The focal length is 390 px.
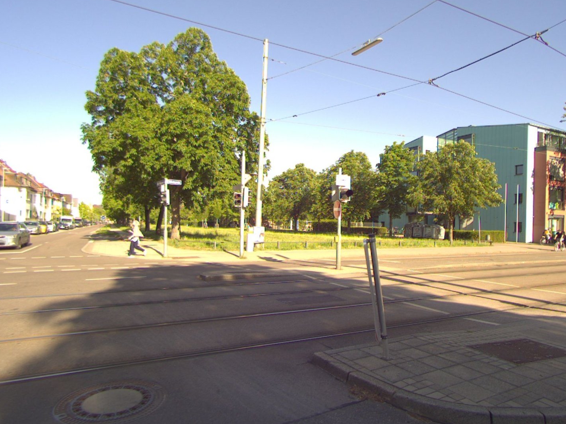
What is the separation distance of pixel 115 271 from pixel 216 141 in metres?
13.8

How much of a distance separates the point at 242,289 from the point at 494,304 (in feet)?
16.8

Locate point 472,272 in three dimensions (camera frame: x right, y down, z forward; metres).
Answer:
(6.14, 1.88, 12.39)

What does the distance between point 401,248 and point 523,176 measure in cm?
2821

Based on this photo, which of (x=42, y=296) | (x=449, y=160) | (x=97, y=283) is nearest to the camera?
(x=42, y=296)

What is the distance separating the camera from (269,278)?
10.2 m

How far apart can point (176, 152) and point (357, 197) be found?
28.0 metres

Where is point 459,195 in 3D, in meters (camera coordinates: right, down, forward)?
(15.23, -1.33, 33.19)

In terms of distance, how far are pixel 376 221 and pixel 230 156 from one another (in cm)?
4685

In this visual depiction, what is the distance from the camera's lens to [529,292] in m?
8.79

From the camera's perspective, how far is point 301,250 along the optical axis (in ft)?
69.9

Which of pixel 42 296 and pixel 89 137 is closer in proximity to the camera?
pixel 42 296

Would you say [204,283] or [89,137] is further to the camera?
[89,137]

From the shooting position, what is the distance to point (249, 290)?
8401 millimetres

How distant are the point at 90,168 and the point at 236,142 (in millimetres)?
8493

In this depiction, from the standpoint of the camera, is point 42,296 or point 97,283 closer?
point 42,296

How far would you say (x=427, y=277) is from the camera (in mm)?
10949

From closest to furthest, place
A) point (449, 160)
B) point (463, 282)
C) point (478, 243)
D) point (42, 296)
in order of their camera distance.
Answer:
point (42, 296)
point (463, 282)
point (478, 243)
point (449, 160)

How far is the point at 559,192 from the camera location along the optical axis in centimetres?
4518

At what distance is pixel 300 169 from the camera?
64422 mm

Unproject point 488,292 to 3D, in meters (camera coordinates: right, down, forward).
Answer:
(4.69, 1.76, 8.72)

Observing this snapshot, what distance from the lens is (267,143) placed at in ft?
79.8

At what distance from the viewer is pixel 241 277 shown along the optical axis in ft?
33.2
